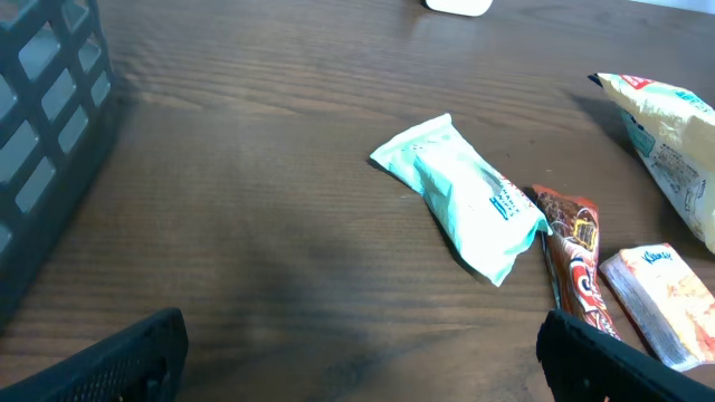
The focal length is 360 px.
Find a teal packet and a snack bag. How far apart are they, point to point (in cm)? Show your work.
Teal packet: pixel (489, 217), depth ~ 22.9 cm
Snack bag: pixel (572, 211), depth ~ 25.4 cm
Offset across the image ~ 6.8 cm
Depth offset = 25.4 - 22.9 = 2.5 cm
Distance = sqrt(offset across the image**2 + depth offset**2) = sqrt(6.8**2 + 2.5**2) = 7.2 cm
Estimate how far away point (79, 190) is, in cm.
21.2
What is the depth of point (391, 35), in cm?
39.5
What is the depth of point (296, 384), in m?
0.181
